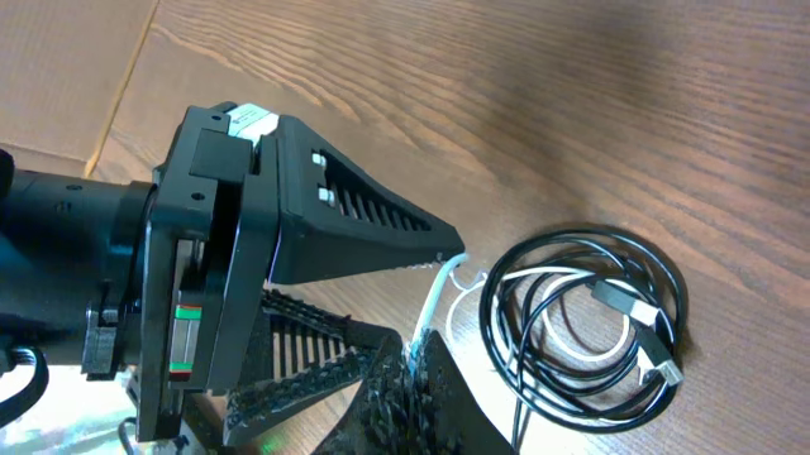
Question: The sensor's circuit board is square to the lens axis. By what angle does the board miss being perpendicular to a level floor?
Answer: 60 deg

